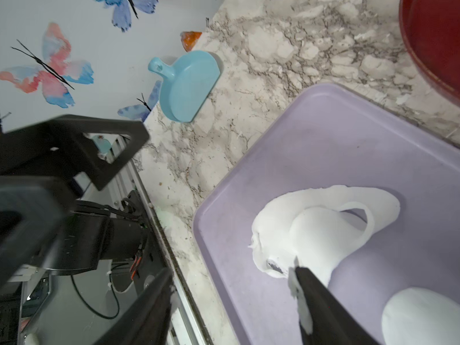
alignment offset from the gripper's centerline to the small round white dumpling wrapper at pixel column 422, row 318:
right: 15.3 cm / down: 7.8 cm
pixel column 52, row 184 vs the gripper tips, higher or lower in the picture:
higher
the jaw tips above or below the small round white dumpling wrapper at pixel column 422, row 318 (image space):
above
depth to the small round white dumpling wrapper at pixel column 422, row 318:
15.3 cm
